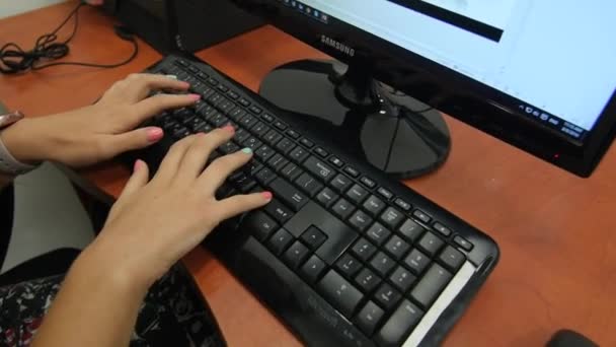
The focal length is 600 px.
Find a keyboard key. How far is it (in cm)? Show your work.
Location: (339, 292)
Edge pixels: (324, 277), (355, 309)
Size in the image = √((355 - 324)² + (309 - 277)²) = 45 px
Actual size ≈ 3.3 cm
Distance from the camera = focal length · actual size / size in the image = 600 · 3.3 / 45 = 44.0 cm
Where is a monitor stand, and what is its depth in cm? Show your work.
Location: (361, 115)
Edge pixels: (272, 72), (446, 155)
Size in the image = √((446 - 272)² + (155 - 72)²) = 193 px
Actual size ≈ 20.6 cm
Distance from the camera = focal length · actual size / size in the image = 600 · 20.6 / 193 = 64.0 cm
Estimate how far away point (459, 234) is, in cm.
48.1
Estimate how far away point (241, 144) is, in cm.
55.8
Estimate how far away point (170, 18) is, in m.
0.715
